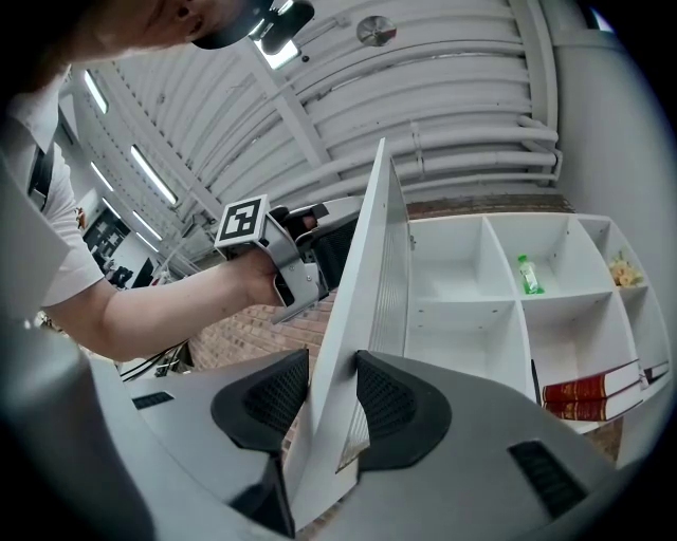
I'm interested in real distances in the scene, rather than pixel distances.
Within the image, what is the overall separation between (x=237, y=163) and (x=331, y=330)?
2260 millimetres

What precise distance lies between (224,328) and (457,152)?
2319 mm

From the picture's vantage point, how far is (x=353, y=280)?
118mm

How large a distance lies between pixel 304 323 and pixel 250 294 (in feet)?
2.434

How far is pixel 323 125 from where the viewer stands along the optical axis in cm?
106.9

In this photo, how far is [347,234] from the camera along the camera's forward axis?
210 mm

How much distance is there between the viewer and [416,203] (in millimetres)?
1093

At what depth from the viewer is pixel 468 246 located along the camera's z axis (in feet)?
1.685

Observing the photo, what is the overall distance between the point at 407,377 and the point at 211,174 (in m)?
2.788

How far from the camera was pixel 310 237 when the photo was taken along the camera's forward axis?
0.184 meters

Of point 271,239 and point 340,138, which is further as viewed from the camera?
point 340,138

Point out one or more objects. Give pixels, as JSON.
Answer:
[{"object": "door panel", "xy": [370, 264]}]

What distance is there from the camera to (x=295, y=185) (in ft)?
3.985

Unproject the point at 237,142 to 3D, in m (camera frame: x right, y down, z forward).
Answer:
(-1.058, -1.392, 1.280)

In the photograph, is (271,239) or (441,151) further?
(441,151)

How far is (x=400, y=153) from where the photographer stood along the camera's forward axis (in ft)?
2.757

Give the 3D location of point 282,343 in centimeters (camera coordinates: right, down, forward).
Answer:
(-29.6, 41.2, 83.0)

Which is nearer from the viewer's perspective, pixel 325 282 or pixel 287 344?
pixel 325 282
